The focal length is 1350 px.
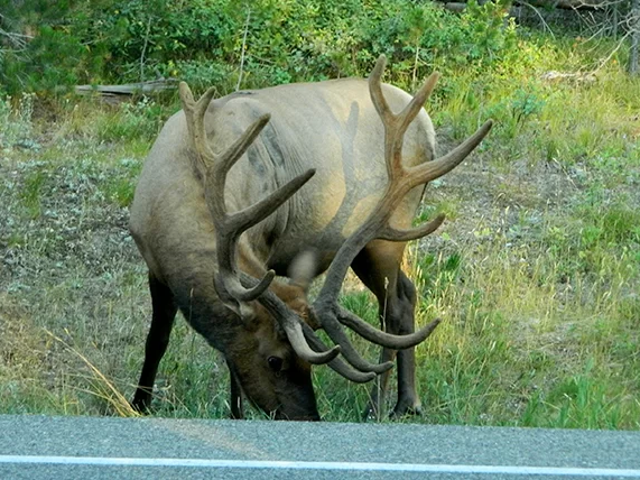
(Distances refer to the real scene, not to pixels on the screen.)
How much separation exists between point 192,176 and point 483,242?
4.86 meters

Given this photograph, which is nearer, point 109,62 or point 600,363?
point 600,363

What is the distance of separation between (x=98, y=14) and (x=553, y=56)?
5535 mm

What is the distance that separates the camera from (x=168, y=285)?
8.09m

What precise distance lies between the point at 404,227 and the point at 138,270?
2984 mm

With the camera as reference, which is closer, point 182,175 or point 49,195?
point 182,175

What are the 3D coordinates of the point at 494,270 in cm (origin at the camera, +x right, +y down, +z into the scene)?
(145, 26, 1123)

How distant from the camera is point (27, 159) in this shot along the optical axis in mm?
13615

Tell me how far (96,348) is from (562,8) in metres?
11.3

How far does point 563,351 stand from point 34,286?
14.2 ft

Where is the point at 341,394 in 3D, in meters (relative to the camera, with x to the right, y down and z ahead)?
(0.14, 1.04, 9.12)

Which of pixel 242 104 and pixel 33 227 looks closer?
pixel 242 104

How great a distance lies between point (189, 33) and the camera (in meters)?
15.8

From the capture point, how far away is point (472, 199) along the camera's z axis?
44.1 feet

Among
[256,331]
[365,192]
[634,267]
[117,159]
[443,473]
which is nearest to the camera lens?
[443,473]

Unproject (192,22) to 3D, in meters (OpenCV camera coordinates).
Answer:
(-1.50, -2.55, 15.79)

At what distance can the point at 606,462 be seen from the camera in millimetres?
6134

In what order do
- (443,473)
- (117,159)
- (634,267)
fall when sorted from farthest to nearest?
(117,159) → (634,267) → (443,473)

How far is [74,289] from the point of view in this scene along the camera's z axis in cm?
1107

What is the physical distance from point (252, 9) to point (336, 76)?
1331 mm

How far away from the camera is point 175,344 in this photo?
9.88 m

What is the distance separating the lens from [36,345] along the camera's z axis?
10246 mm

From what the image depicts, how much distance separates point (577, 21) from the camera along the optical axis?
63.3 feet
